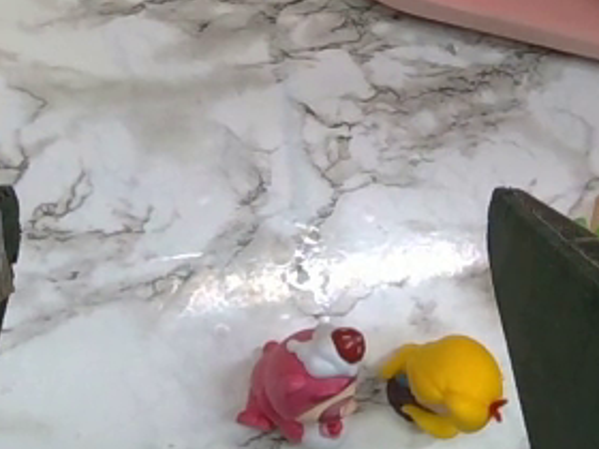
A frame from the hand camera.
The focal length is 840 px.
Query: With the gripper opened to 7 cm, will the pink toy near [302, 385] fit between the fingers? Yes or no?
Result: Yes.
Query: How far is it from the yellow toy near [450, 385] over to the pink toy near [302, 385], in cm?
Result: ~6 cm
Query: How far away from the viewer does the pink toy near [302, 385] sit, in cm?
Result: Maybe 30 cm.
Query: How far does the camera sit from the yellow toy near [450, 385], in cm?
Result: Close to 32 cm.
